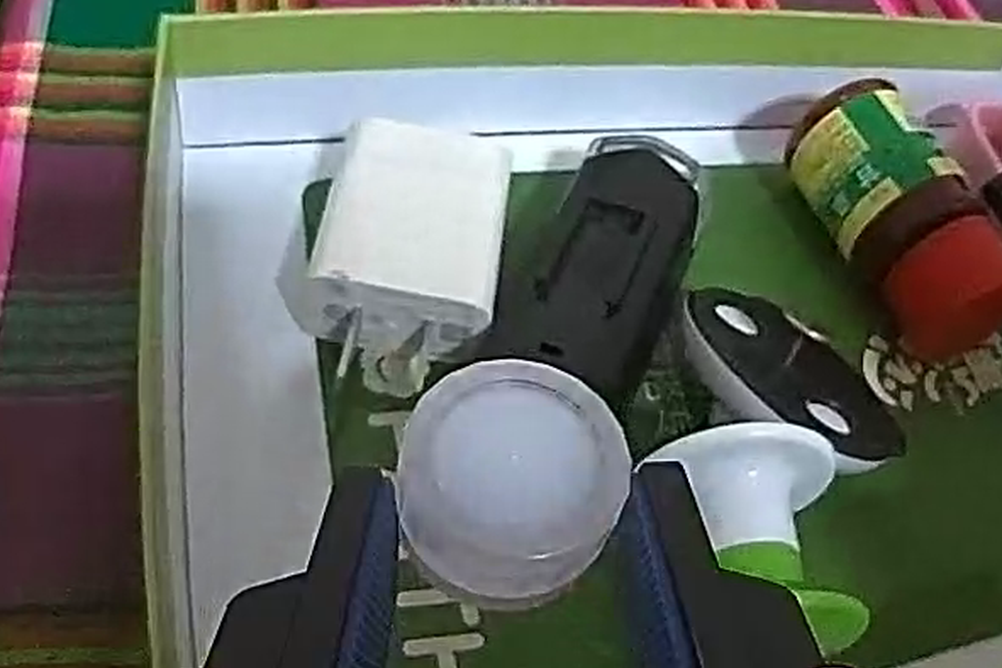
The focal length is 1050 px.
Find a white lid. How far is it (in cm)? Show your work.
Location: (516, 470)
Edge pixels: (495, 605), (530, 362)
Apparent size = √((530 − 495)² + (605 − 362)²) = 246 px
True size ≈ 2.9 cm
Distance = focal length × true size ÷ apparent size = 1050 × 2.9 ÷ 246 = 12.4 cm
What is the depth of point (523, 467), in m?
0.118
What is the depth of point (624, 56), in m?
0.218
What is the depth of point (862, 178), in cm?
20.1
